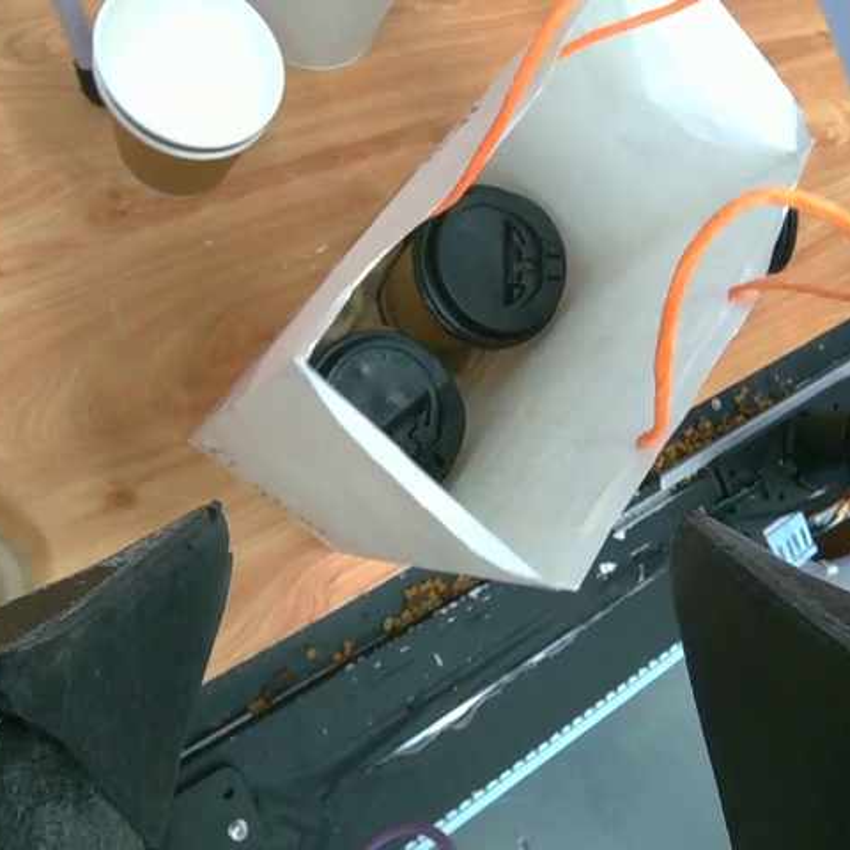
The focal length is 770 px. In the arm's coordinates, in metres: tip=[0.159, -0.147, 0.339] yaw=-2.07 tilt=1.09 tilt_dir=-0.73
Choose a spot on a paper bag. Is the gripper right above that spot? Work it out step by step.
Paper bag: pixel (659, 124)
Going straight down, the gripper lands at: (220, 539)
Offset right in the picture ≈ 0.147 m
Offset up in the picture ≈ 0.179 m
Picture right, in the arm's axes = (cos(yaw), sin(yaw)) = (cos(-2.07), sin(-2.07)) = (-0.479, -0.878)
Picture up, in the arm's axes = (-sin(yaw), cos(yaw)) = (0.878, -0.479)
Move = offset right × picture right + offset up × picture up = 0.147 × (-0.479, -0.878) + 0.179 × (0.878, -0.479) = (0.087, -0.215) m
New position = tip + move = (0.159, -0.147) + (0.087, -0.215) = (0.246, -0.362) m
Length of the move = √(0.087² + (-0.215)²) = 0.232 m
Lined up (within 0.02 m)? 0.232 ≥ 0.02, so no
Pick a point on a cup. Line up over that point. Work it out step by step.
Cup: pixel (190, 71)
Going straight down, the gripper lands at: (220, 539)
Offset right in the picture ≈ -0.041 m
Offset up in the picture ≈ 0.221 m
Picture right, in the arm's axes = (cos(yaw), sin(yaw)) = (cos(-2.07), sin(-2.07)) = (-0.479, -0.878)
Picture up, in the arm's axes = (-sin(yaw), cos(yaw)) = (0.878, -0.479)
Move = offset right × picture right + offset up × picture up = -0.041 × (-0.479, -0.878) + 0.221 × (0.878, -0.479) = (0.214, -0.070) m
New position = tip + move = (0.159, -0.147) + (0.214, -0.070) = (0.373, -0.217) m
Length of the move = √(0.214² + (-0.070)²) = 0.225 m
Already lined up (within 0.02 m)? 0.225 ≥ 0.02, so no
